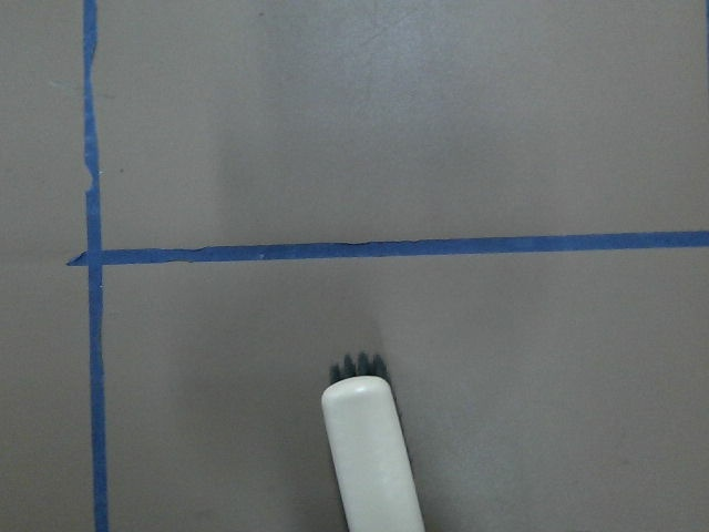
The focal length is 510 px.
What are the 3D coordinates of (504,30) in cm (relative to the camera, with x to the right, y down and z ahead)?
(9.4, -14.7, 32.2)

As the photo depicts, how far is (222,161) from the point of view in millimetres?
335

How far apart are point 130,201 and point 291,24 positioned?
0.156 meters

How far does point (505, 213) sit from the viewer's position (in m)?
0.323

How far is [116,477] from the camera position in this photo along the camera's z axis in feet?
1.117

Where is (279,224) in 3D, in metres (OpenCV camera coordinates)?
(-0.049, -0.026, 0.333)

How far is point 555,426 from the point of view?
322 millimetres

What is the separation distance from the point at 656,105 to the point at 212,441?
1.160ft

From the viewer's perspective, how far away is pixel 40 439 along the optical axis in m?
0.344

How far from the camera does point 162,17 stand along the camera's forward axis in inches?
13.26

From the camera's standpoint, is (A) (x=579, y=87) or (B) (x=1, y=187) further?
(B) (x=1, y=187)

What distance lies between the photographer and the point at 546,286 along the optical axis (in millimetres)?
322

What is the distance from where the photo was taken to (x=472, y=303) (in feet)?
1.066

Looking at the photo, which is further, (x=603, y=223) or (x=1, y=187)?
(x=1, y=187)

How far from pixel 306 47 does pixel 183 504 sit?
310mm

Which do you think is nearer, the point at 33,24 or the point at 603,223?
the point at 603,223

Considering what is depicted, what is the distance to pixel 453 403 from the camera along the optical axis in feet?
1.070

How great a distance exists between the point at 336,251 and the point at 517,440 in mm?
166

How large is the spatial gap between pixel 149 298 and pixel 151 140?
0.343ft

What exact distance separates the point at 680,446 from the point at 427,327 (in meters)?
0.173

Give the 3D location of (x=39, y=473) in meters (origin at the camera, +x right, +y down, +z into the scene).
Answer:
(-0.213, 0.141, 0.344)
